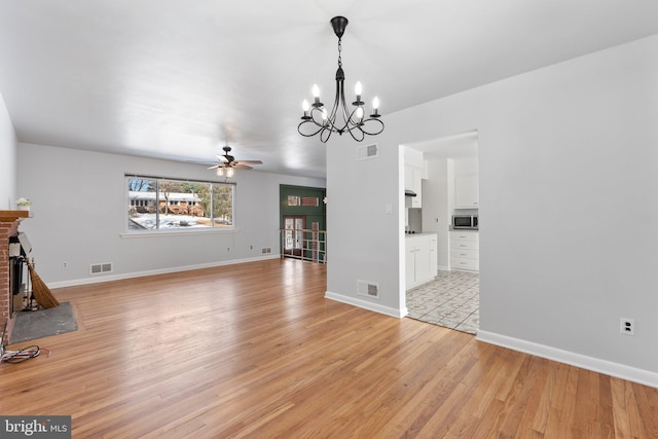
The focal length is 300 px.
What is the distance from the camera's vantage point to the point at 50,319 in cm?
366

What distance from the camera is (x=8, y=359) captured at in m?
2.60

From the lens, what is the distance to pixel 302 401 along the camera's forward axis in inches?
78.6

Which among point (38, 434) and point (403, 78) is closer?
point (38, 434)

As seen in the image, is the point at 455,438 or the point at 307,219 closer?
the point at 455,438

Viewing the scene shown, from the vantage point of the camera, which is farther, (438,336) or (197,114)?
(197,114)

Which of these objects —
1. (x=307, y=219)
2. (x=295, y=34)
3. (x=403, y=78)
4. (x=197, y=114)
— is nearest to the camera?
(x=295, y=34)

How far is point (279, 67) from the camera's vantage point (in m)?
2.53

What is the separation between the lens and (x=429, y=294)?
180 inches

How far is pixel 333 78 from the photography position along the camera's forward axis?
276 centimetres

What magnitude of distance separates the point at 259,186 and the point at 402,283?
5.76m

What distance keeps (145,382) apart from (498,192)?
11.2ft

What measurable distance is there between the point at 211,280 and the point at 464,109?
5.20 metres

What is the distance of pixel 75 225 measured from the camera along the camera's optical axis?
5.49 m

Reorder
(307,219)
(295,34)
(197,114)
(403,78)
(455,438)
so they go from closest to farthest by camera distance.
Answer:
(455,438), (295,34), (403,78), (197,114), (307,219)

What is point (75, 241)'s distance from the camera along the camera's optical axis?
216 inches

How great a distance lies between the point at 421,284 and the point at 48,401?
4.70 meters

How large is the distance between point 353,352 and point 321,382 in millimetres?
566

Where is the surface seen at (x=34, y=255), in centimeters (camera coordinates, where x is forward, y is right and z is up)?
(511, -509, -62)

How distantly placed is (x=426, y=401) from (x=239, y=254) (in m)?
6.71

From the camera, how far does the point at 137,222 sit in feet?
20.8

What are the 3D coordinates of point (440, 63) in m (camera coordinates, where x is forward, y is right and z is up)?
(2.47, 0.93, 1.31)

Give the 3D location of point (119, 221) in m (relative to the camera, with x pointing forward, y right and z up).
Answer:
(6.01, -4.26, -0.04)
